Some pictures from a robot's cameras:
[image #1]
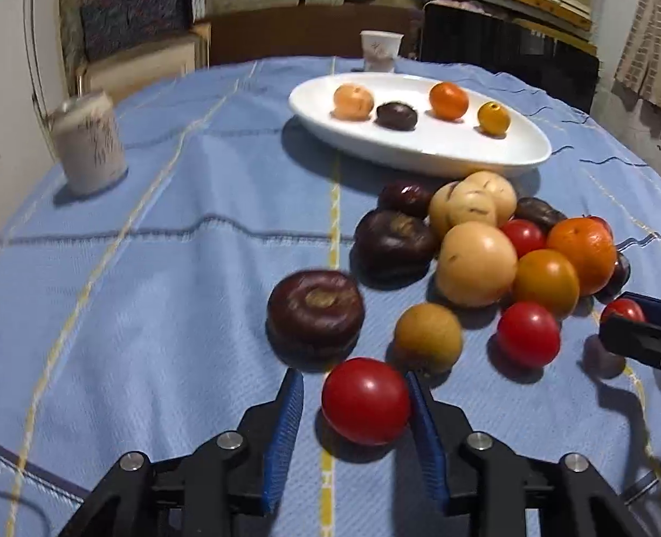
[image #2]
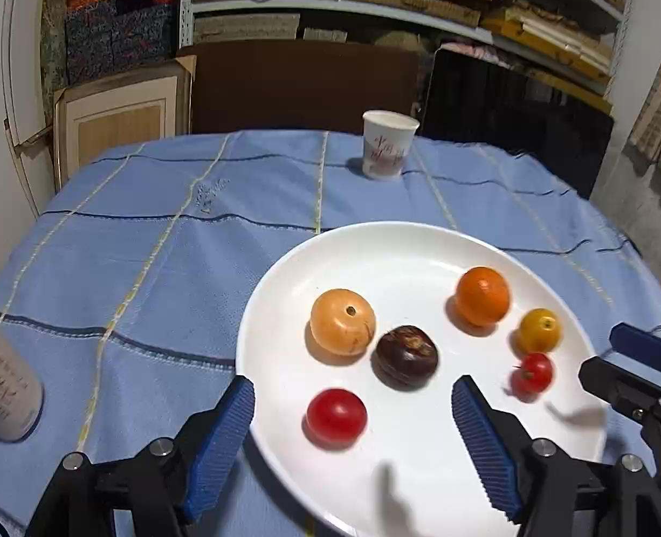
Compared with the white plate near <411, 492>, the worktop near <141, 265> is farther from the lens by 12 cm.
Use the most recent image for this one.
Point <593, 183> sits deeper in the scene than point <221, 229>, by 97 cm.
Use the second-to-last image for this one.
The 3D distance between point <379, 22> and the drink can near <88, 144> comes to 132 cm.
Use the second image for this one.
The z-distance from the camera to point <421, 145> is 55 cm.
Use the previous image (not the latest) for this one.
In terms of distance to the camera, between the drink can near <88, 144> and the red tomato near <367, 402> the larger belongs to the drink can.
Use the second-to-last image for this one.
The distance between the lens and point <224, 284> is 16 cm.
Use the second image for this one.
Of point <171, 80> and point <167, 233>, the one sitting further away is point <171, 80>.
